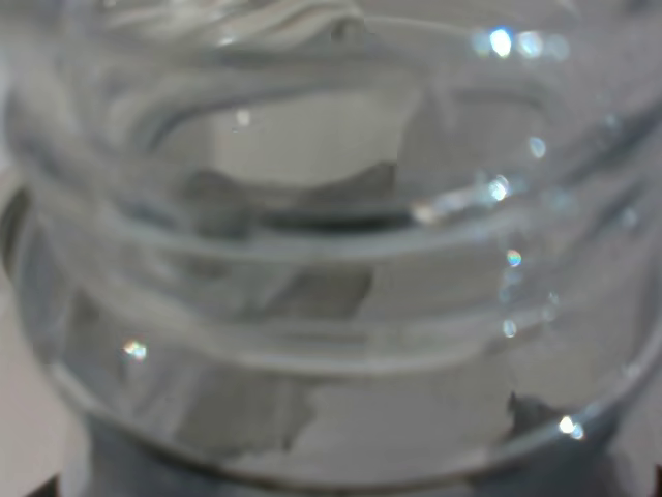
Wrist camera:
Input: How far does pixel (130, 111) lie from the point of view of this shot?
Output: 27.1cm
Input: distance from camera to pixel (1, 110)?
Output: 25.7cm
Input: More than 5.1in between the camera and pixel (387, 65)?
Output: yep
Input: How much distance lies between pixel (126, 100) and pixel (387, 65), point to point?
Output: 12.3cm
